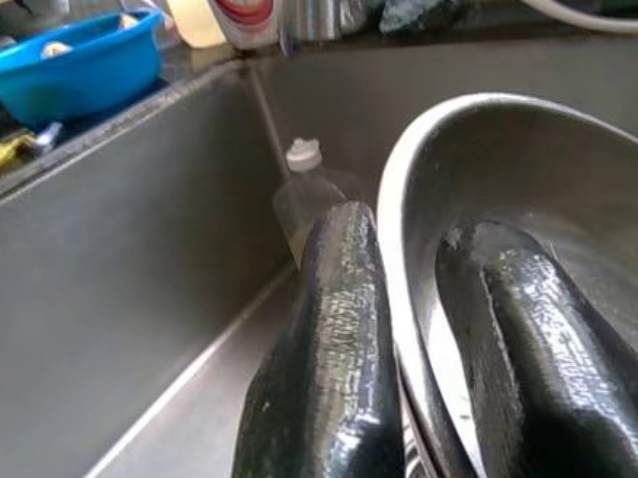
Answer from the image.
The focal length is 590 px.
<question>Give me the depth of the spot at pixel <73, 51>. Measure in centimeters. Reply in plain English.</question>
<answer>Relative to the camera, the spot at pixel <73, 51> sits at a depth of 45.8 cm.</answer>
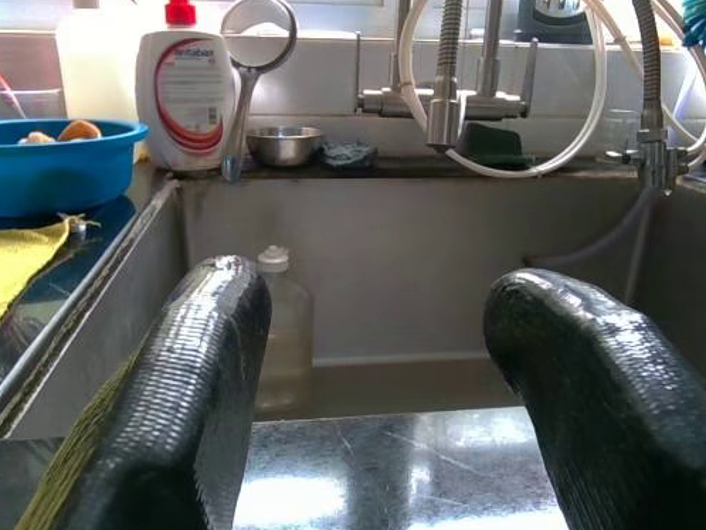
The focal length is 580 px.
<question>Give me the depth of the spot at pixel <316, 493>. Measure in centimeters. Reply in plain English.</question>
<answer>Relative to the camera, the spot at pixel <316, 493> sits at a depth of 15.7 cm.</answer>
